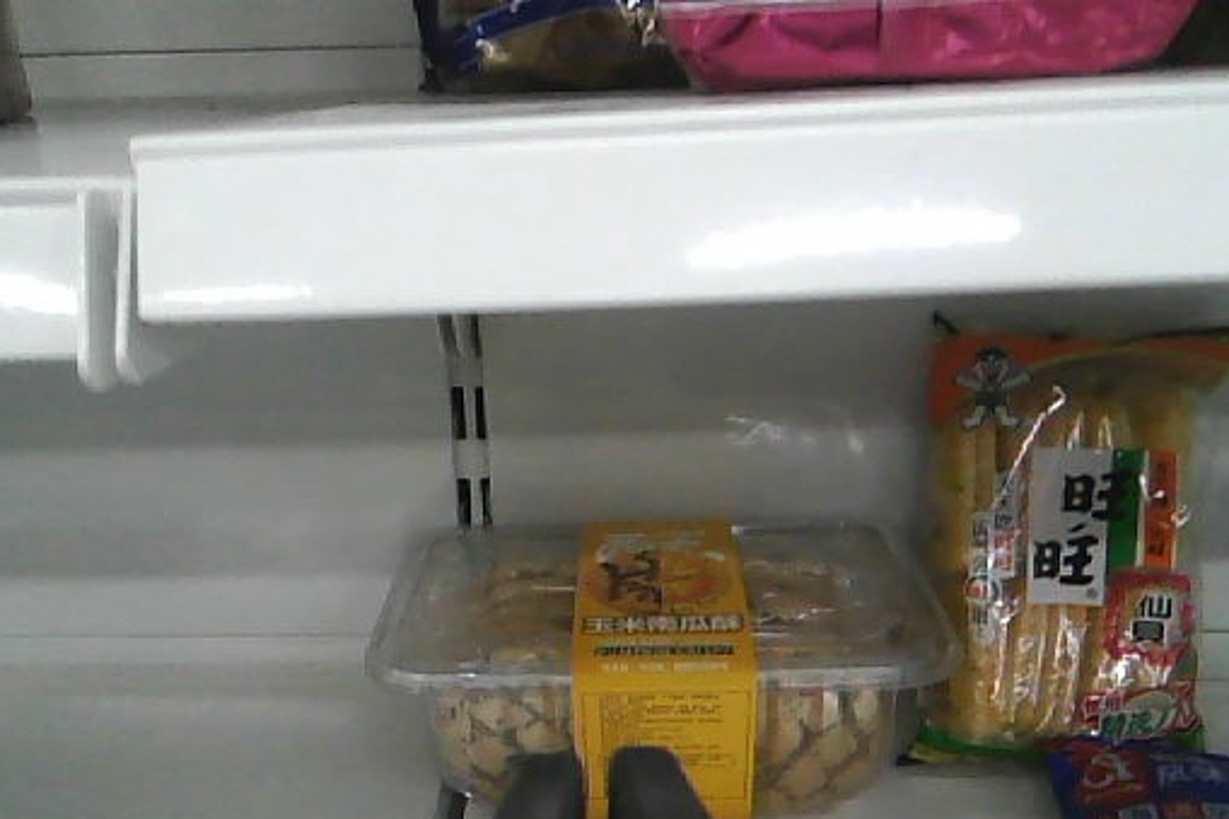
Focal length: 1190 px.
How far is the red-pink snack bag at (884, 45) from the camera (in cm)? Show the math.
Physical span ~ 11.3 cm
Edges: (672, 45), (1167, 45)
Span in pixels = 1167 - 672 = 495 px
Depth = focal length * physical span / span in pixels = 1190 * 11.3 / 495 = 27.2 cm
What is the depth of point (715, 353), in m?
0.574
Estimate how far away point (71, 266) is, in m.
0.218
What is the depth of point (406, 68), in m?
0.537
